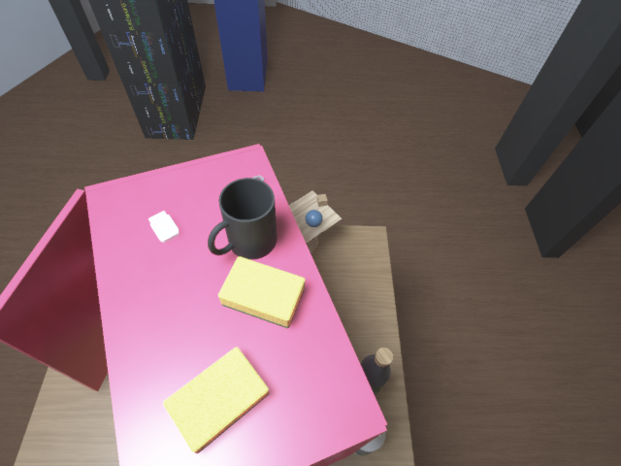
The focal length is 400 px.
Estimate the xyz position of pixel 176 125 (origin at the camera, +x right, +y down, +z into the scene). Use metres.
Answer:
(-0.736, -0.588, 2.215)

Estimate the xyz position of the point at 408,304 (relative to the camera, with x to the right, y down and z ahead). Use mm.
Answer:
(436, 319, 1808)

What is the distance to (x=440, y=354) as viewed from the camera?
5.543 feet

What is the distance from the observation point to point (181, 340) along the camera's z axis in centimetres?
55.5

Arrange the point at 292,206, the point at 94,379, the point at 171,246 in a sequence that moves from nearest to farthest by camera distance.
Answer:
the point at 171,246, the point at 94,379, the point at 292,206

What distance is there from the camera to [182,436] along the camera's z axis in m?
0.470

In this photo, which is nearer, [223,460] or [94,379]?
[223,460]

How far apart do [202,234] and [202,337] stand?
0.558 feet

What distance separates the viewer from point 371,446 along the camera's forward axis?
2.414 feet

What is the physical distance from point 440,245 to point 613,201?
2.319ft

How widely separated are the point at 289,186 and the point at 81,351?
148.6cm

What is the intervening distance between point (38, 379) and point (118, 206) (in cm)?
132.1

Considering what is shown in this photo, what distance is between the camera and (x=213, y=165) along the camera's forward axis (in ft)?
2.393

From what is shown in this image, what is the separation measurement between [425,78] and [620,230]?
1.453 m

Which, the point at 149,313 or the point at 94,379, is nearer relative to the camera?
the point at 149,313

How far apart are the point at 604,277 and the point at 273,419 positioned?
2.027 metres

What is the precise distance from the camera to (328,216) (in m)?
1.010

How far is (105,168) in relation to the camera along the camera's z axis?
216.8 cm

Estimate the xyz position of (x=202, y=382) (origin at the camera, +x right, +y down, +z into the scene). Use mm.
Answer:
(-134, 186, 502)

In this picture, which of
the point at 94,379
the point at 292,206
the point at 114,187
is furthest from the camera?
the point at 292,206

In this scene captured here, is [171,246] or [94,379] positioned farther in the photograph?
[94,379]

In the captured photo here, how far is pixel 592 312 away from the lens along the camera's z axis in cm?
182.2

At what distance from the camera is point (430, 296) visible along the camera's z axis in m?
1.833
